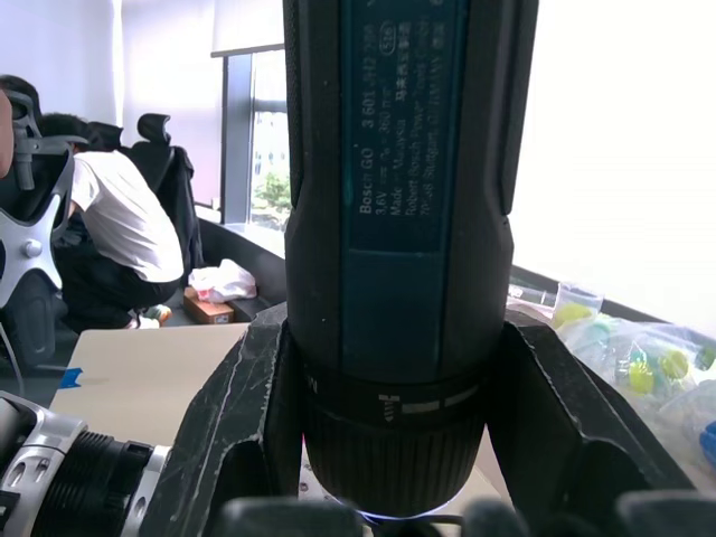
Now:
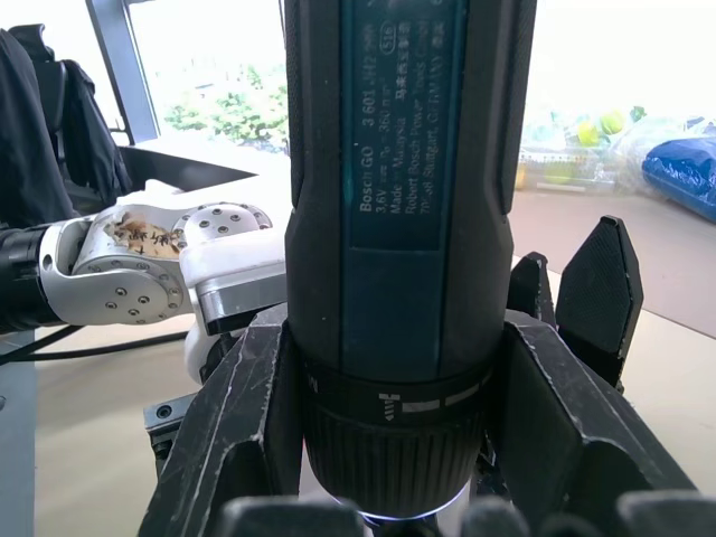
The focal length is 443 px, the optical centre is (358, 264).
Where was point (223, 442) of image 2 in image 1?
on the gripper
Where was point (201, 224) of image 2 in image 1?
hidden
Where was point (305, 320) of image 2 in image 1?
on the gripper
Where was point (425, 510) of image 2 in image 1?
on the gripper
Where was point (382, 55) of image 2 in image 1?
moved
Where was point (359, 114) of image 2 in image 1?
moved
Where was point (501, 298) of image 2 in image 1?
on the gripper
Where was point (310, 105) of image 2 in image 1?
on the gripper
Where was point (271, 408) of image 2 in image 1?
on the gripper
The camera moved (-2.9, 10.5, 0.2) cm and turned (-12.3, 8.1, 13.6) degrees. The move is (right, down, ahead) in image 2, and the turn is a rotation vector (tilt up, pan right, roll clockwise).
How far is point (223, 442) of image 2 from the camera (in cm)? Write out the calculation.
Match in image 1: it moves with the camera, so can't triangulate
Depth by eye ≈ 5.7 cm
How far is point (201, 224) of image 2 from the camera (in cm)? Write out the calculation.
Match in image 1: hidden, so can't triangulate
Depth by eye ≈ 24.4 cm
